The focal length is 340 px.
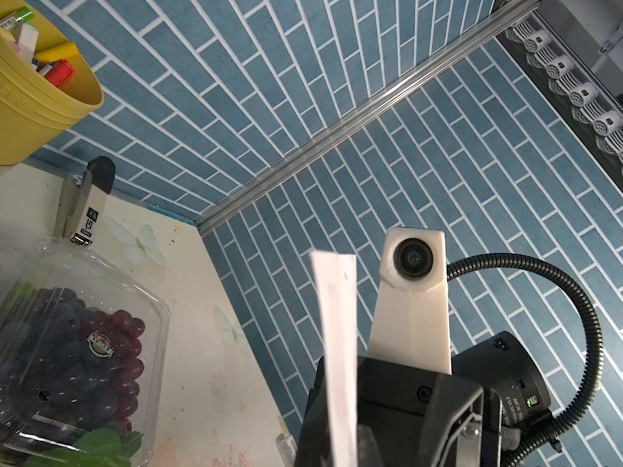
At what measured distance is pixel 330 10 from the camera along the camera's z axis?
564mm

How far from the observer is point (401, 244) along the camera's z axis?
6.31 inches

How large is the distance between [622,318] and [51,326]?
0.90 meters

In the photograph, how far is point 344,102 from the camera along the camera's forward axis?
78.6cm

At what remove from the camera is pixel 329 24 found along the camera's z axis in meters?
0.59

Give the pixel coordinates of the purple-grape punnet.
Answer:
[38,378]

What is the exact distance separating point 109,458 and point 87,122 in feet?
1.41

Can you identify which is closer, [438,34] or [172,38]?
[172,38]

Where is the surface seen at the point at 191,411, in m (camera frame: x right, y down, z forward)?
(-0.166, 0.237, 0.500)

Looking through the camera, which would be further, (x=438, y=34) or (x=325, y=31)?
(x=438, y=34)

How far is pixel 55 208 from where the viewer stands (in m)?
0.49

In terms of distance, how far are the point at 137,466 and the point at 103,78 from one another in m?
0.44

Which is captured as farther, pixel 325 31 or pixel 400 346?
pixel 325 31

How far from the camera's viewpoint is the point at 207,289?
2.370ft

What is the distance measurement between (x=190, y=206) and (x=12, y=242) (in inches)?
16.44

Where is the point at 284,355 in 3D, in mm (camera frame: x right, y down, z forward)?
(-55, 265, 784)

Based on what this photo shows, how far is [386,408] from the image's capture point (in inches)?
6.01

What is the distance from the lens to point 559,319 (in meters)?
0.64
